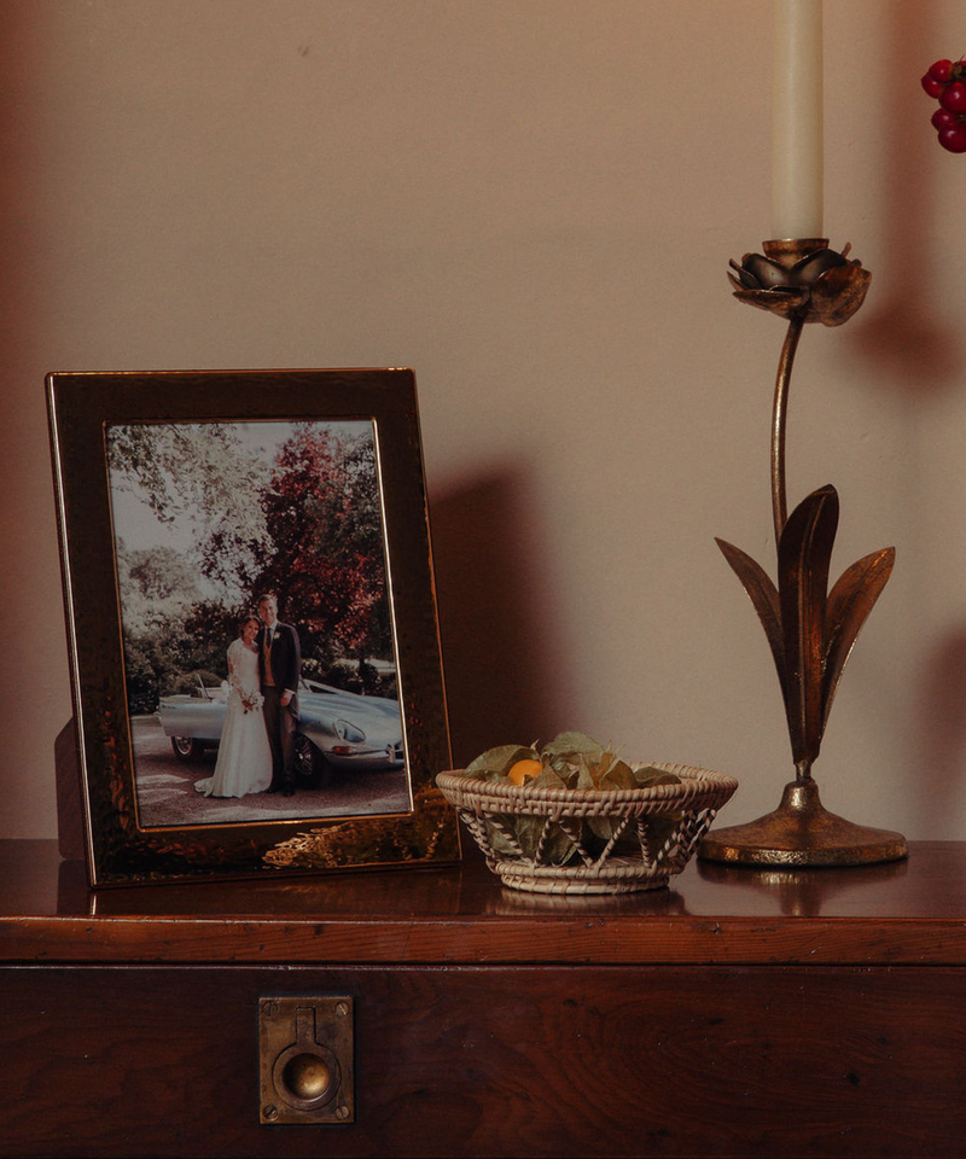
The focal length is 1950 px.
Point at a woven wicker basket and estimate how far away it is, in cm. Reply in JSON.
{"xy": [569, 817], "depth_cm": 82.4}
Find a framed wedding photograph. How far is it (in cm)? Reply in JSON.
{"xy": [250, 622], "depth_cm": 91.4}
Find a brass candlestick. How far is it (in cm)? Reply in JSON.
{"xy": [802, 581], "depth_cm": 92.1}
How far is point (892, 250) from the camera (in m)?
1.03
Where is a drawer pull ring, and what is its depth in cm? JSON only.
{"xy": [306, 1060], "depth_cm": 80.4}
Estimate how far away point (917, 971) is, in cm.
79.4
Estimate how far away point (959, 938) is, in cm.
79.2
